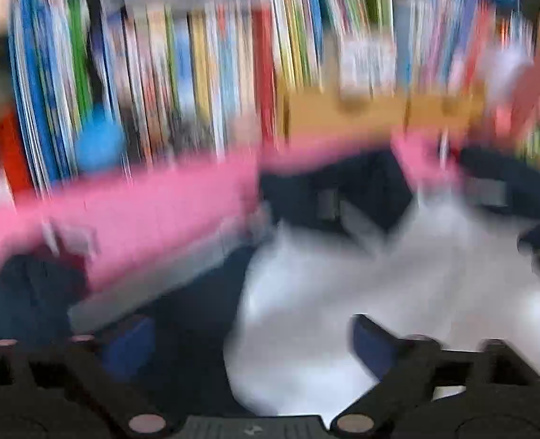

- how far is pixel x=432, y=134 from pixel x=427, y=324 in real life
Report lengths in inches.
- 19.0 inches
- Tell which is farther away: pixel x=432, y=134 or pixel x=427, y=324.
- pixel x=432, y=134
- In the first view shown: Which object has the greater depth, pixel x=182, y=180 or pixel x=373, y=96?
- pixel x=373, y=96
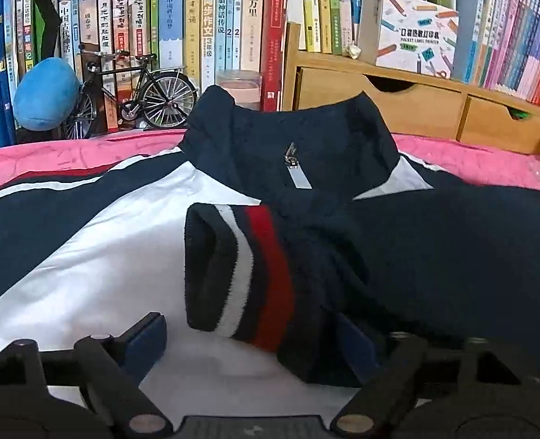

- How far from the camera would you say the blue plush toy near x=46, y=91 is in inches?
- 10.7 inches
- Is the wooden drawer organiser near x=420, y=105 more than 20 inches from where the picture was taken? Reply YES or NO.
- NO
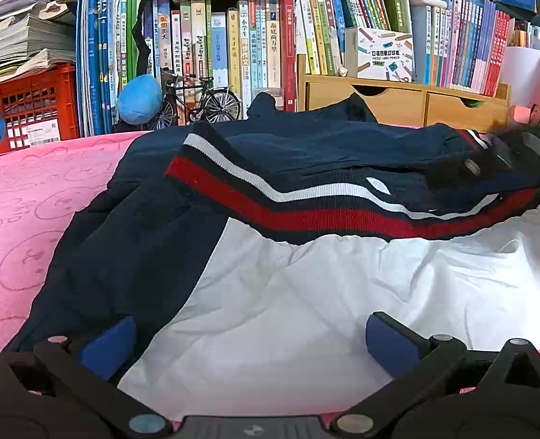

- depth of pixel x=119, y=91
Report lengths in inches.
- 19.3 inches
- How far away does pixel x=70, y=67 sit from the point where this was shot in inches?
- 16.9 inches
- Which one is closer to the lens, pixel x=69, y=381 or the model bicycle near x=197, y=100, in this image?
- pixel x=69, y=381
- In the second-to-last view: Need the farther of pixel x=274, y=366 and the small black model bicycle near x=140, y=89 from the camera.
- the small black model bicycle near x=140, y=89
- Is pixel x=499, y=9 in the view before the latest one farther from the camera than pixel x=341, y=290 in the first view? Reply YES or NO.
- YES
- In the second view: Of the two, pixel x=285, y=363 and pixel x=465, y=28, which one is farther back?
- pixel x=465, y=28
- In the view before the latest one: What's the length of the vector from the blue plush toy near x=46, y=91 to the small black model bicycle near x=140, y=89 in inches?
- 4.3 inches
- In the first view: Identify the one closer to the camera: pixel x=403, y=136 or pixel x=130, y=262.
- pixel x=130, y=262
